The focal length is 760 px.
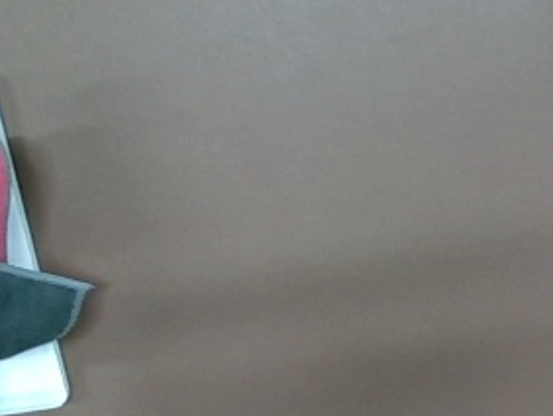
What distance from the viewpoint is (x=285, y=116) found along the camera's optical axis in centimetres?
52.8

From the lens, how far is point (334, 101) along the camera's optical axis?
1.717 ft

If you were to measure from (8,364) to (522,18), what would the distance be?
43.5 centimetres

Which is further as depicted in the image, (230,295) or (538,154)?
(230,295)

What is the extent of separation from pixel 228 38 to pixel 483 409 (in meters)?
0.324

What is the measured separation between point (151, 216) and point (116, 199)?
0.027 m

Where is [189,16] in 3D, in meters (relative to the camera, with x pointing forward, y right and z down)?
(0.523, -0.056, -0.125)

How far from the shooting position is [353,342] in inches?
21.69

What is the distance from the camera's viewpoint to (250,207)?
54.1 centimetres

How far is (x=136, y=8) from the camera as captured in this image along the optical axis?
0.526m

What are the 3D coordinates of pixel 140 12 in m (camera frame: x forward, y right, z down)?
(0.526, -0.088, -0.128)

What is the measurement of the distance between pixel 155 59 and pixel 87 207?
11.3 cm

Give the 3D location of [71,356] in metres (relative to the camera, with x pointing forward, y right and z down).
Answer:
(0.572, -0.148, 0.109)

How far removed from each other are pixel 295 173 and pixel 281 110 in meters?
0.044

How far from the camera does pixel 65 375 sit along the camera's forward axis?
569 millimetres

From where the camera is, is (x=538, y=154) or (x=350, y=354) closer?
(x=538, y=154)

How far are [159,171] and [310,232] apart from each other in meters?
0.112

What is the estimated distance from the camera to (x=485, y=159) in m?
0.520

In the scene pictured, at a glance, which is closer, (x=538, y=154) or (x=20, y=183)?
(x=538, y=154)

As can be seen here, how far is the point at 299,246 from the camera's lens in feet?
1.780

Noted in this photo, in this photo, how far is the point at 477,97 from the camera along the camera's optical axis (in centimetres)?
51.4
